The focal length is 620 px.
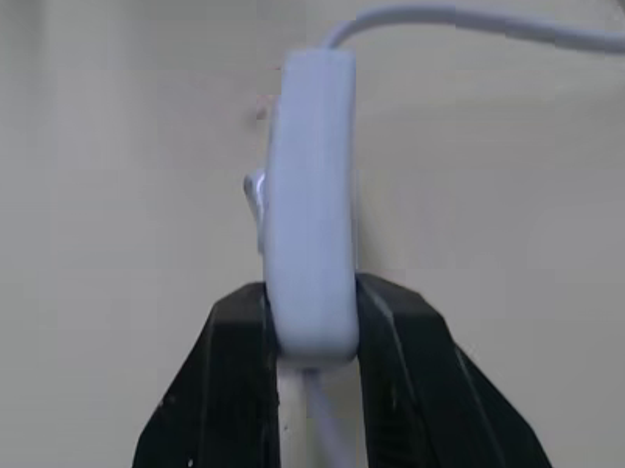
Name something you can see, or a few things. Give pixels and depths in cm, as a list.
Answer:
- switch (313, 206): 9.5 cm

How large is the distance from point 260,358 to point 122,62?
0.476ft

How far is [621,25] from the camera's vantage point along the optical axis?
0.210m

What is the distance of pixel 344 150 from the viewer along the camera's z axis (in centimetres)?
10.2

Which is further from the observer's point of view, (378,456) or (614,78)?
(614,78)

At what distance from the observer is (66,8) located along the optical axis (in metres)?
0.198

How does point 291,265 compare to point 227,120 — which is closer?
point 291,265

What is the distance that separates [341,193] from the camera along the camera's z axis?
3.83 inches

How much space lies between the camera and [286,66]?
108 mm

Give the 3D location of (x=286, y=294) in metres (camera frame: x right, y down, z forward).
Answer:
(-0.004, 0.009, 0.089)

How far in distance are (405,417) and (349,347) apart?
1.8 cm

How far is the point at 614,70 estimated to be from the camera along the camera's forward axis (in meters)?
0.199

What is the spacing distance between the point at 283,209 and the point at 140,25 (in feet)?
0.431

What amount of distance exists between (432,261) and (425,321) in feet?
0.275

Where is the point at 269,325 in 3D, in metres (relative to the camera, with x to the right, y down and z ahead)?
(-0.006, 0.012, 0.082)

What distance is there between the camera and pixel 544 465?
65 mm

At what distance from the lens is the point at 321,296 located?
89 mm
